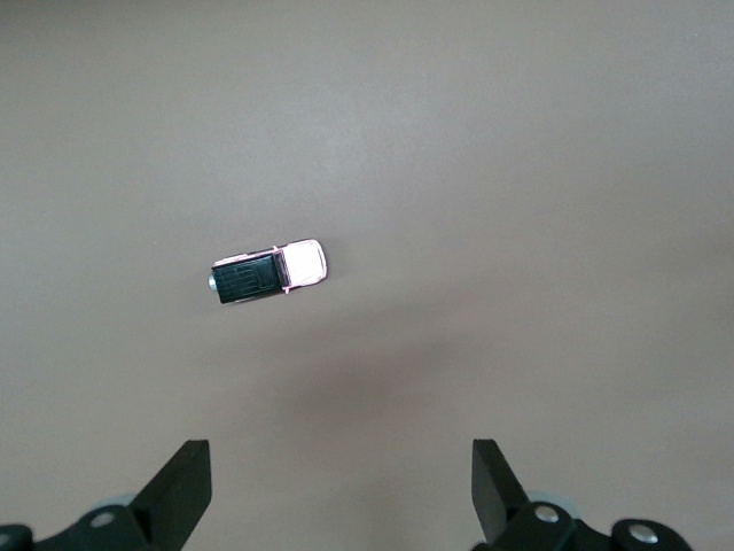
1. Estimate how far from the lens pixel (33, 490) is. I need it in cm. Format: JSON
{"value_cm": 56.6}
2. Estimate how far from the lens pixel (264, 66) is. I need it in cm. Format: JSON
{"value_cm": 50.4}
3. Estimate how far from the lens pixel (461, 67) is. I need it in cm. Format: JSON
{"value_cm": 51.3}
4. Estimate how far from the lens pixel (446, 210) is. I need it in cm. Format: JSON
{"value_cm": 53.7}
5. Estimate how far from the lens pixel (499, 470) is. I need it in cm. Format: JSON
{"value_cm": 12.7}
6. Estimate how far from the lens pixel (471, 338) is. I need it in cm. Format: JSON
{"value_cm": 56.2}
